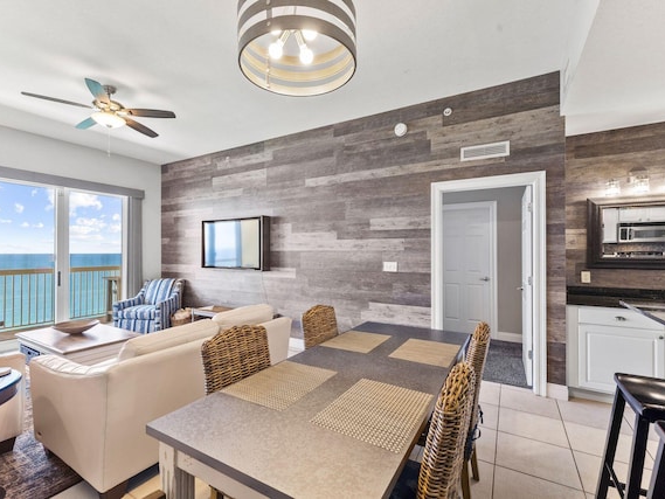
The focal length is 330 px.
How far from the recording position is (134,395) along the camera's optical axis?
1721mm

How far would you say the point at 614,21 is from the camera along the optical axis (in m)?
1.72

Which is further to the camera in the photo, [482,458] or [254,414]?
[482,458]

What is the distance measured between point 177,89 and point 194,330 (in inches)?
95.3

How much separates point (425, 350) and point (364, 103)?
2.67 m

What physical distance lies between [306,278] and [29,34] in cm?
330

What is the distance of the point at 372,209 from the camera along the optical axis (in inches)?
149

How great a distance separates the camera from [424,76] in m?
2.99

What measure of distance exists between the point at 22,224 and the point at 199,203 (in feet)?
7.47

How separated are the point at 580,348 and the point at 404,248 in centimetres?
176

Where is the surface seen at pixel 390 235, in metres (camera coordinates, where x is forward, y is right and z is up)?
(3.68, 0.64, 0.16)

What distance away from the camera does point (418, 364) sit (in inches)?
65.6

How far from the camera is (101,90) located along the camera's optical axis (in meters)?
2.69

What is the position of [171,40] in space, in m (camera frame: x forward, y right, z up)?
(2.47, -1.22, 1.58)

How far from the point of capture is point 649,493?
118 centimetres

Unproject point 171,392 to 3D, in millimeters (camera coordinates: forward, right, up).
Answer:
(1903, -940, -829)

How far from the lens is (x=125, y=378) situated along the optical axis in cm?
166

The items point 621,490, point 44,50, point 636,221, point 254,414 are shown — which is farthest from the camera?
point 636,221

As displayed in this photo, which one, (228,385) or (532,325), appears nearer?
(228,385)

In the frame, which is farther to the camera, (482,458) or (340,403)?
(482,458)

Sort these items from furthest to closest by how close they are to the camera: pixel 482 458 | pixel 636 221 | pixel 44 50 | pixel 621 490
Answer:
pixel 636 221 > pixel 44 50 > pixel 482 458 > pixel 621 490

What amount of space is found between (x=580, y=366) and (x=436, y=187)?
2038 millimetres

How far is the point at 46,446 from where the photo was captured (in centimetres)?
201
